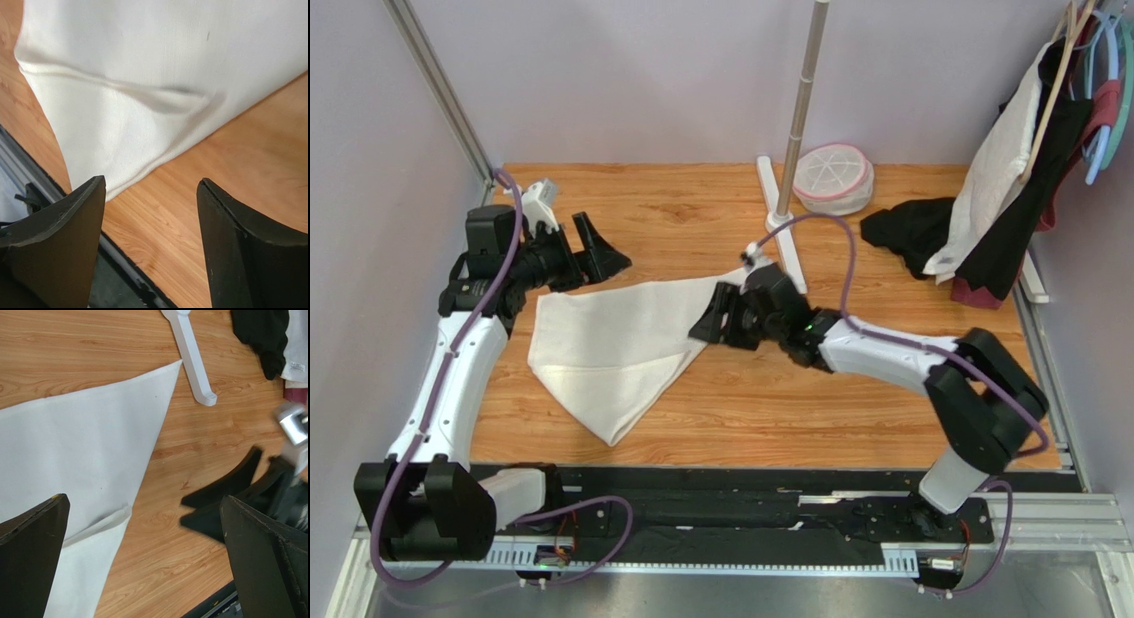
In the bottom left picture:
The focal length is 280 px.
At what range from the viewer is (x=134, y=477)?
1.371 ft

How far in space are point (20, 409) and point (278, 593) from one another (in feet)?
1.083

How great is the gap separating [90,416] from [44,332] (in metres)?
0.121

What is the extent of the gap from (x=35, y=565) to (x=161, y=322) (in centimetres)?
47.0

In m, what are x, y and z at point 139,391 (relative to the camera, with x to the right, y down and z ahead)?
(-0.024, -0.112, 0.435)

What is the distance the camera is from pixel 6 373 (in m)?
0.321

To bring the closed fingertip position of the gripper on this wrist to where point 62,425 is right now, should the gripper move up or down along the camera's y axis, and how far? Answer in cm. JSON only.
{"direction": "up", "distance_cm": 7.0}

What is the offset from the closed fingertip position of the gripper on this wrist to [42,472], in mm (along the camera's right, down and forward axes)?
(-132, -10, 188)

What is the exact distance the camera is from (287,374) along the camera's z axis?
2.106ft

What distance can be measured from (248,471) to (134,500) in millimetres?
167

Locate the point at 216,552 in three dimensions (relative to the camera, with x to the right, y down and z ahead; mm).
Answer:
(115, 164, 512)

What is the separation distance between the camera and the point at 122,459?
1.334ft

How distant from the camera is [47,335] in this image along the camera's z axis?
35.5cm

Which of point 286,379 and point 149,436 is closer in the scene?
point 149,436

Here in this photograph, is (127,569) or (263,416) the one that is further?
(263,416)

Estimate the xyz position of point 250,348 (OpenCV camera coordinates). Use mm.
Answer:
(218, -259, 633)

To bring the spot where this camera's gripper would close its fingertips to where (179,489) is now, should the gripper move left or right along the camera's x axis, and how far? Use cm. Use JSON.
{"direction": "right", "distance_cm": 4.8}

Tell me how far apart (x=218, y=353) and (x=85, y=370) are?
11.91 inches

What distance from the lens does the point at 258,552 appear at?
10.1 cm

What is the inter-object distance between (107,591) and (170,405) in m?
0.306

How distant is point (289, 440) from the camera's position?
0.954 feet

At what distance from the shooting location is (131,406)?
1.394 ft

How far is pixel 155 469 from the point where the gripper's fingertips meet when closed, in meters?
0.293

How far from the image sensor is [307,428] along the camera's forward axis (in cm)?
27.9

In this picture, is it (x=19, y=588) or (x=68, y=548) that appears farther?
(x=68, y=548)

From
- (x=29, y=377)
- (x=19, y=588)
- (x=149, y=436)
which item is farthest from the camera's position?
(x=149, y=436)

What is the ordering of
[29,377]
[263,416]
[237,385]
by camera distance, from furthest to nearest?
[263,416]
[237,385]
[29,377]
